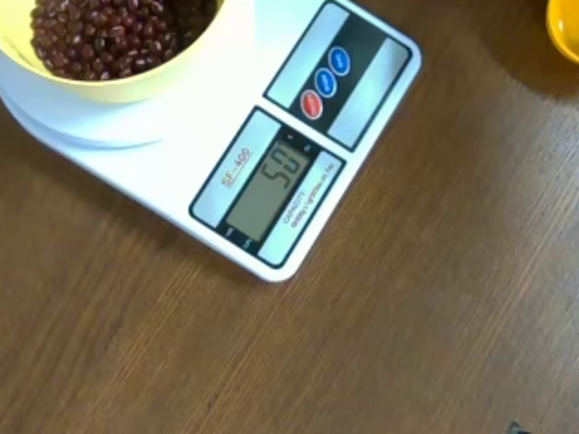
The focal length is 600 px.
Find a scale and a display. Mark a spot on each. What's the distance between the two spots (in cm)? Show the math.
Scale: at (235, 154), depth ~ 30.5 cm
Display: at (284, 163), depth ~ 30.6 cm
Gap across the image ~ 2.6 cm
Depth gap = 30.6 - 30.5 = 0.1 cm
Distance = sqrt(gap across the image**2 + depth gap**2) = sqrt(2.6**2 + 0.1**2) = 2.6 cm
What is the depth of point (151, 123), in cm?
29.6
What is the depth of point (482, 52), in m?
0.334
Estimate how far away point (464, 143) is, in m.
0.323
